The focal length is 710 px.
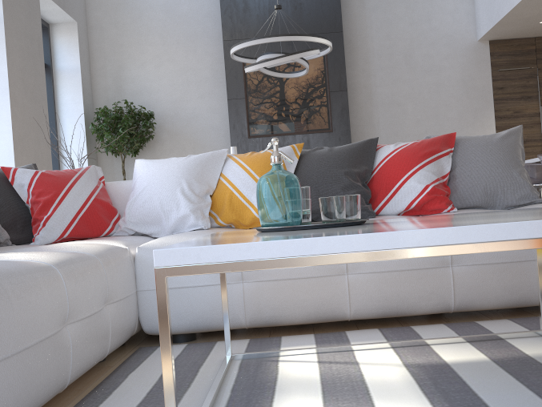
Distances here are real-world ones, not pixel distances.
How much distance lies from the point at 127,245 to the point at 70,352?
3.10 feet

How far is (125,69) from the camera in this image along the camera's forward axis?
30.3 feet

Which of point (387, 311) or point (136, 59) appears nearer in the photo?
point (387, 311)

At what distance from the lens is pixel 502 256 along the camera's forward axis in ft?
9.00

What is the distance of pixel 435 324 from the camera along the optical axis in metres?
2.75

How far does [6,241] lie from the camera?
314 centimetres

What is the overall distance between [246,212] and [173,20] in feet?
21.1

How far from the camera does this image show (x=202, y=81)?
921 cm

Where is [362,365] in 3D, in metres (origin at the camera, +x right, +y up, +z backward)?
(0.28, -0.49, -2.14)

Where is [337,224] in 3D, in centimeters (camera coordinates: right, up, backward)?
(18, -6, -187)

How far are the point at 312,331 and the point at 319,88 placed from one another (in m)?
6.25

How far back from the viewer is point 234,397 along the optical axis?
189cm

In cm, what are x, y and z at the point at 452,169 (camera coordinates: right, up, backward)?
(90, 17, -350)

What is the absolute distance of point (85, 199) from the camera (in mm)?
3451

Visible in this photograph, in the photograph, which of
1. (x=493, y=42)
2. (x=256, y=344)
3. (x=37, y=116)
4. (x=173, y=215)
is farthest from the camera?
(x=493, y=42)

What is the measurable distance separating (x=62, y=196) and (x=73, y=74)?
5817 millimetres

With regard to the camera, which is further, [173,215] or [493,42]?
[493,42]

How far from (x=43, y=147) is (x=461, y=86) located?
518 centimetres

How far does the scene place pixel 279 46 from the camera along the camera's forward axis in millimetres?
8858

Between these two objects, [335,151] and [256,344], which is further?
[335,151]

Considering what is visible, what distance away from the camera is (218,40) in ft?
30.2

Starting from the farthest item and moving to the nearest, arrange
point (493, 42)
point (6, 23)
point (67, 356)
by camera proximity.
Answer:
point (493, 42) > point (6, 23) > point (67, 356)

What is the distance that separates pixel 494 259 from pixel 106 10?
766cm
